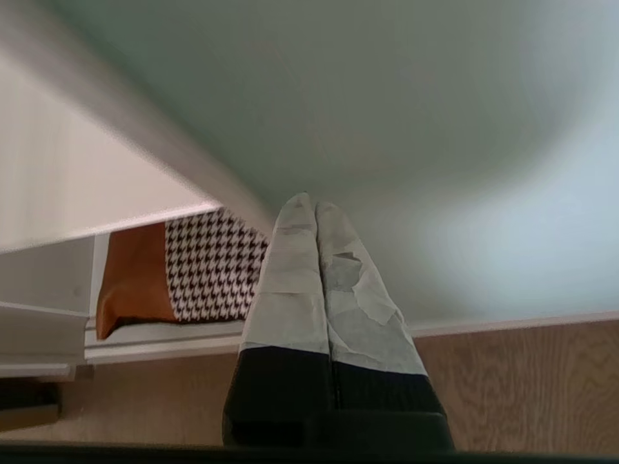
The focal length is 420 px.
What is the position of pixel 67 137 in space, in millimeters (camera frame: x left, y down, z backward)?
(266, -104, -435)

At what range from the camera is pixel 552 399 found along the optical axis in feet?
2.375

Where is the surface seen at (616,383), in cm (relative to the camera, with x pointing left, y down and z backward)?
(-49.4, 24.5, -71.1)

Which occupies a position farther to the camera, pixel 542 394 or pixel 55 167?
pixel 542 394

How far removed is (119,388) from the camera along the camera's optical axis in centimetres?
92.1

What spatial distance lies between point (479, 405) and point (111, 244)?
74.7 centimetres

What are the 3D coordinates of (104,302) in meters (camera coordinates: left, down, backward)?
(0.388, 0.134, -0.754)

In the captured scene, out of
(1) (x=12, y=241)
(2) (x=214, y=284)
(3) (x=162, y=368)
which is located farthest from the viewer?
(3) (x=162, y=368)

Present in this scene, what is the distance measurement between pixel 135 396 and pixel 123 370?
6.9 centimetres

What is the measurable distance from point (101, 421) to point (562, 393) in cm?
92.8

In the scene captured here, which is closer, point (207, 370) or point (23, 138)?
point (23, 138)

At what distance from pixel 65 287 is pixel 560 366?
0.960m

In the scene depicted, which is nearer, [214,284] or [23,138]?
[23,138]

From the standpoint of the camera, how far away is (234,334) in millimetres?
817

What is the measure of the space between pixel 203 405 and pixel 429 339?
0.481 metres

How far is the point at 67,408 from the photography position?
93.8 centimetres

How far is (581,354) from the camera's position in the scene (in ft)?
2.403

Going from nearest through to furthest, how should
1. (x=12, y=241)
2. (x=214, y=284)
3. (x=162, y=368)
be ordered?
1. (x=12, y=241)
2. (x=214, y=284)
3. (x=162, y=368)

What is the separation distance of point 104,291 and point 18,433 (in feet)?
1.624

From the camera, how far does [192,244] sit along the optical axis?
2.399ft

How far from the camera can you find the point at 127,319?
792 millimetres

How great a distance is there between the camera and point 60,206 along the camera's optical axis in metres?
0.411

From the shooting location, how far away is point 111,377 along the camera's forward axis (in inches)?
36.73
